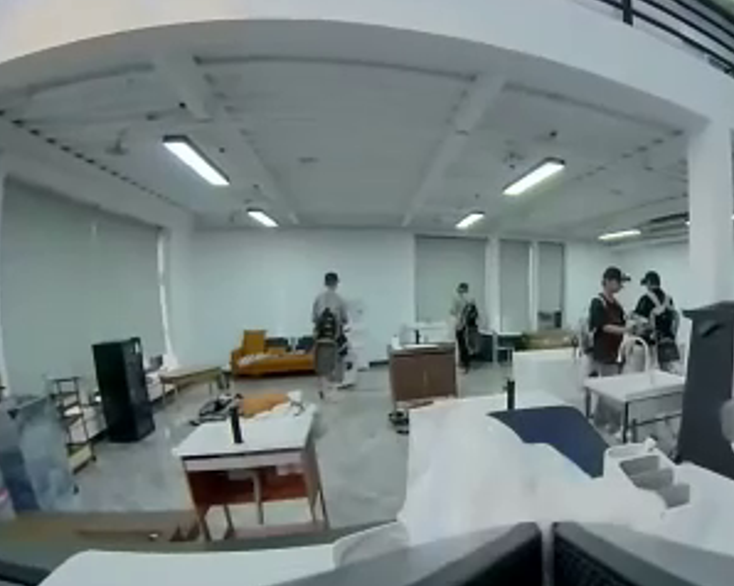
[request] Which is further off, the spot at column 267, row 289 or the spot at column 343, row 434?
[reply] the spot at column 267, row 289
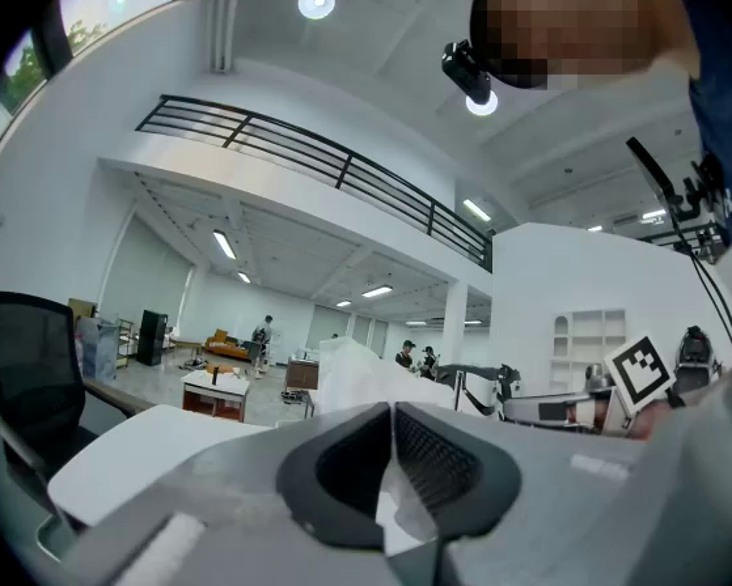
[request] Which is further off, the spot at column 411, row 192 or the spot at column 445, row 173?
[reply] the spot at column 445, row 173
